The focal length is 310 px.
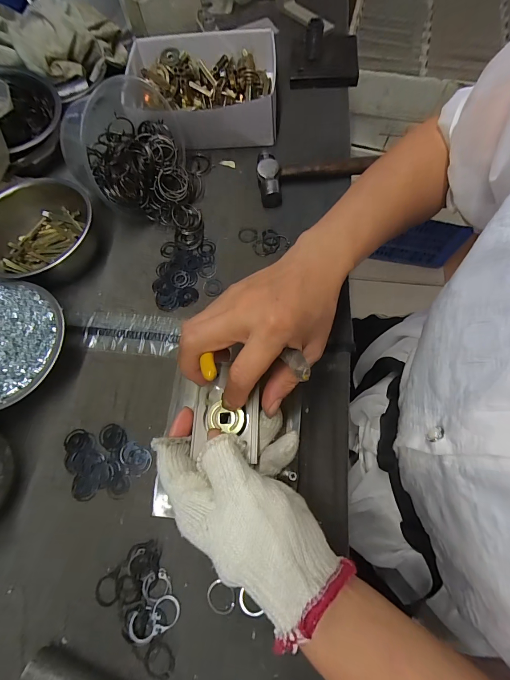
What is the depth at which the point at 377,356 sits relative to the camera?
16.35 inches

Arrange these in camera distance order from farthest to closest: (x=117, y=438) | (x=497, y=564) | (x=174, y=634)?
1. (x=117, y=438)
2. (x=174, y=634)
3. (x=497, y=564)

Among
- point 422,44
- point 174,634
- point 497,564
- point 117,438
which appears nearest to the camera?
point 497,564

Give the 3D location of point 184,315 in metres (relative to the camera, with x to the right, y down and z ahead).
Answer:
(-0.078, -0.027, 0.350)

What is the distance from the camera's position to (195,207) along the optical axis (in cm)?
40.5

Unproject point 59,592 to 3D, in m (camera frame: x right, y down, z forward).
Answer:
(-0.162, 0.209, 0.260)

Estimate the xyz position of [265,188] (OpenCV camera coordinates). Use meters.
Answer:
(0.012, -0.184, 0.382)

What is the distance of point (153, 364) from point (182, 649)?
23.5 centimetres

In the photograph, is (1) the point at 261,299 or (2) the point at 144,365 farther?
(2) the point at 144,365

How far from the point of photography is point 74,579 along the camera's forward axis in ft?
0.859

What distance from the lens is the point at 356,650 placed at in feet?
0.565

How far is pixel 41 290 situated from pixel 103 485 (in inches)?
7.89

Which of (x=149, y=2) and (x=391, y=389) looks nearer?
(x=391, y=389)

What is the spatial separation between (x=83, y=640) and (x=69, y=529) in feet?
0.263

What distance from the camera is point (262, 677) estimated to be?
0.235 metres

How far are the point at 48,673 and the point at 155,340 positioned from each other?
26.6 cm

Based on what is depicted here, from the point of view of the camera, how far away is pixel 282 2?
0.528m

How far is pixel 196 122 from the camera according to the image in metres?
0.392

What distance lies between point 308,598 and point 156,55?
63.2cm

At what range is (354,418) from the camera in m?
0.364

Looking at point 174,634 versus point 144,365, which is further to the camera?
point 144,365

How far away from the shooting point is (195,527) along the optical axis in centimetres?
19.2

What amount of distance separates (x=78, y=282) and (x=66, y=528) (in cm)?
25.5
